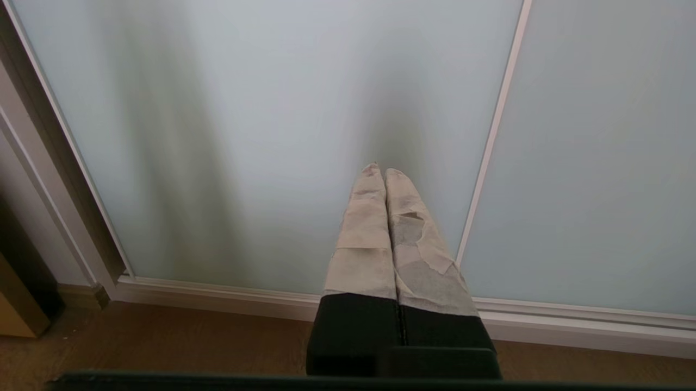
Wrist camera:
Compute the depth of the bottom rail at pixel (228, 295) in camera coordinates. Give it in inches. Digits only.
36

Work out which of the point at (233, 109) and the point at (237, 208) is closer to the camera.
point at (233, 109)

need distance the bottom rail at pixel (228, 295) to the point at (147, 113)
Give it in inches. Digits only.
20

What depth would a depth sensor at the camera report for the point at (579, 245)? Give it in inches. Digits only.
29

